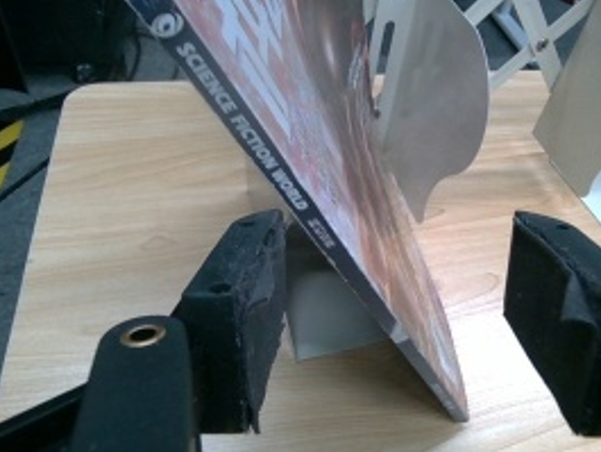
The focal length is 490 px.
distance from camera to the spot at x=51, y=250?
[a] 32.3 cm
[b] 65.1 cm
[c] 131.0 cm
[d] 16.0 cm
a
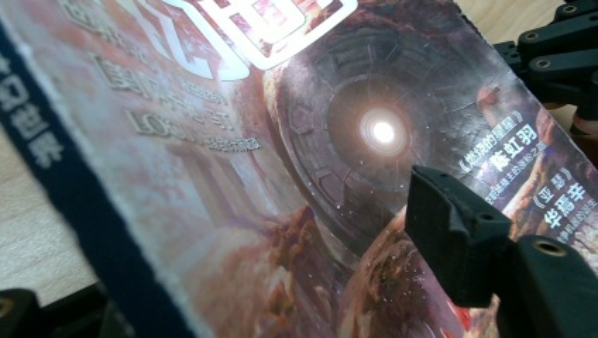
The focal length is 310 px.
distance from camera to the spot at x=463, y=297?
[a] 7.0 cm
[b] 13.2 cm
a
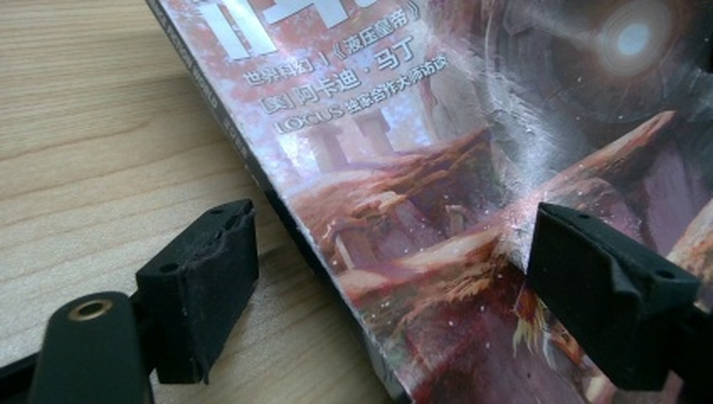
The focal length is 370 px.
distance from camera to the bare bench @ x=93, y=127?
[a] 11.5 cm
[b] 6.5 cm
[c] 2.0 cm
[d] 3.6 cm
a
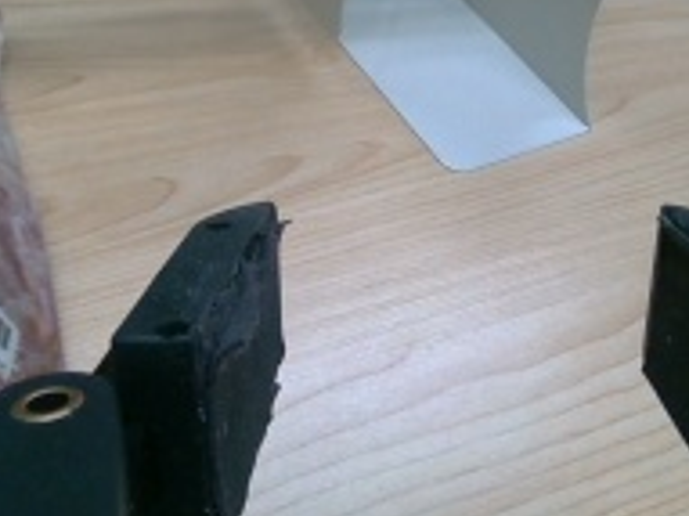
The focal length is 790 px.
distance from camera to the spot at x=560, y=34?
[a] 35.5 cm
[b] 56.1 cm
a
